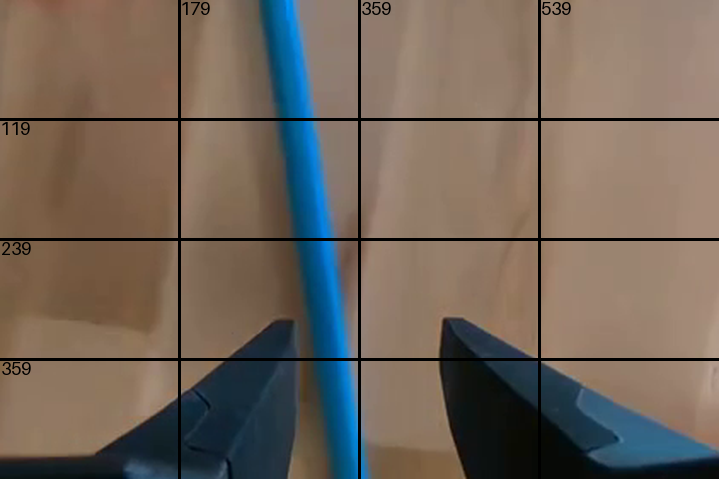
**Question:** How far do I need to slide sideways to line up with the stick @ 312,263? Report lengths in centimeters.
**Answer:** 1.3 cm left

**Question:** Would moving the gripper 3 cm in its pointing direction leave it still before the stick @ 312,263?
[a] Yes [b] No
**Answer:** [b]

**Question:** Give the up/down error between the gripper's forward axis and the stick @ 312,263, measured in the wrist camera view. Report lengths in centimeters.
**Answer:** 1.0 cm up

